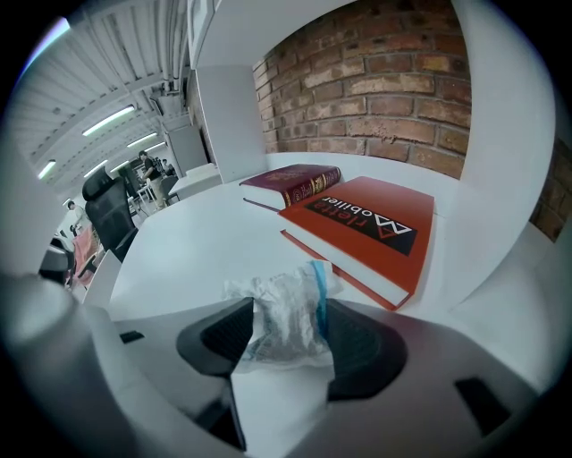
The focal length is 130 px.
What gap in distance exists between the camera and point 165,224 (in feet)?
0.997

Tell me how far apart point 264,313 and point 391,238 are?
0.138 m

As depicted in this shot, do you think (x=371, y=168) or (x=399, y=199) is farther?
(x=371, y=168)

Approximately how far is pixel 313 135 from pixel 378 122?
23.6 cm

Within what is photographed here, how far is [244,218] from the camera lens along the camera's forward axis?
0.255m

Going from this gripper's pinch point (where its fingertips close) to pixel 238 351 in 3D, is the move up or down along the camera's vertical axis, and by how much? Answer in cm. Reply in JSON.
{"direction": "down", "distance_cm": 2.3}

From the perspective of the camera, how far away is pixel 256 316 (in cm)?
9.5

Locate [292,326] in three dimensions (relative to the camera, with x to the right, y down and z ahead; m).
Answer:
(0.004, 0.070, 0.090)

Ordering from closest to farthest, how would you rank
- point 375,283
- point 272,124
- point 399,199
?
point 375,283 < point 399,199 < point 272,124

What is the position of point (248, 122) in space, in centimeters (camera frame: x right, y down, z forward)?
(-16.8, -47.9, 47.3)

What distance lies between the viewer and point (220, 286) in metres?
0.138

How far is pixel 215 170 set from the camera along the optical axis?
1.207 metres

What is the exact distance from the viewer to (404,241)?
0.110 m

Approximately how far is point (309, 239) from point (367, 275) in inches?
2.82

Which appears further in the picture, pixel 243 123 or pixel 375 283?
pixel 243 123

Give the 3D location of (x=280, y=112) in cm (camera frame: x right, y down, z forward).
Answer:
(-3.4, -53.1, 47.5)

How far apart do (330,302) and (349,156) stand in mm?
364

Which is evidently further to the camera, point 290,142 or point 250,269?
point 290,142

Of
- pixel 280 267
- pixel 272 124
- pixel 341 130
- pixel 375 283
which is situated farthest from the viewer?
pixel 272 124

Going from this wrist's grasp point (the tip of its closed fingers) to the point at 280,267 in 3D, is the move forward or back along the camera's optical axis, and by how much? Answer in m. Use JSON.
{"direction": "forward", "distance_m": 0.045}

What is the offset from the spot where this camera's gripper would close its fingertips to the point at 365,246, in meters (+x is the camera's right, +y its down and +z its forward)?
(0.080, -0.041, 0.008)

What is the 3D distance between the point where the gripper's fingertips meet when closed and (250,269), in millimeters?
61

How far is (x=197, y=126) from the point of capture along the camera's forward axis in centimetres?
167.2

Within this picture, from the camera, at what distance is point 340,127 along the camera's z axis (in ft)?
1.107

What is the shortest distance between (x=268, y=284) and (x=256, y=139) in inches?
25.40

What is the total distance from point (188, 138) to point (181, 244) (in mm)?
2589

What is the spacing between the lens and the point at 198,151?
6.111 feet
